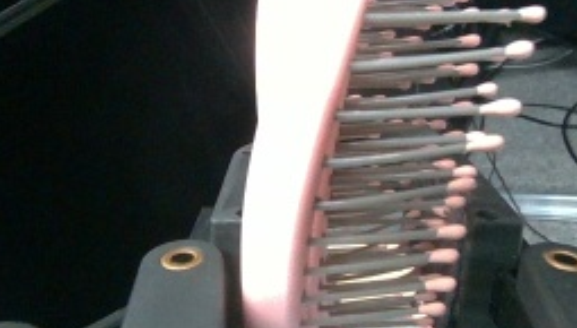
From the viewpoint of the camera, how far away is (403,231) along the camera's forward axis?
0.076 metres

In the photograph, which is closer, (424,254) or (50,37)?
(424,254)

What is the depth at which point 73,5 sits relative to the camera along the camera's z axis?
1.123 metres

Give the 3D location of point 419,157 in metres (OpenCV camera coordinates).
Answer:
(0.020, -0.001, 0.075)

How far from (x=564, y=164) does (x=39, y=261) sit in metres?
1.323

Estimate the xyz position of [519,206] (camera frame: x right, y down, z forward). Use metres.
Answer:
(0.595, 0.110, 1.257)

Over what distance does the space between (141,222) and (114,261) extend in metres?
0.114

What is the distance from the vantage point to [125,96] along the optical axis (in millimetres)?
1226

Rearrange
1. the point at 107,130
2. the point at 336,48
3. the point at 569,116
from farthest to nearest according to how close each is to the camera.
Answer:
the point at 569,116
the point at 107,130
the point at 336,48

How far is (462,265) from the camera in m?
0.076

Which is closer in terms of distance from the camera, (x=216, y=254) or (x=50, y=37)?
(x=216, y=254)

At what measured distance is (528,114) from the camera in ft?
4.967

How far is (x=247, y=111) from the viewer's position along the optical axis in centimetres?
143.3

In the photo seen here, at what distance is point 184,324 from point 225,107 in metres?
1.404

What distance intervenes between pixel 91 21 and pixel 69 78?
148 millimetres

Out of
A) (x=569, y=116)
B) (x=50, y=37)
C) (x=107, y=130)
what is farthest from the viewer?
(x=569, y=116)

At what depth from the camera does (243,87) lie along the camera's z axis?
1380 mm

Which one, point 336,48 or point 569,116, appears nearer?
point 336,48

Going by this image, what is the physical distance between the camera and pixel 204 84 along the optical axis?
4.552 ft

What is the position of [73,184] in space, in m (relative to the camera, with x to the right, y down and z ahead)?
(-0.499, 0.047, 1.151)

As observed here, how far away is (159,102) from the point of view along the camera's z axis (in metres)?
1.293

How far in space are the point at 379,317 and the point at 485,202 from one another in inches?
0.99

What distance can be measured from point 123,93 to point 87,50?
0.428 feet
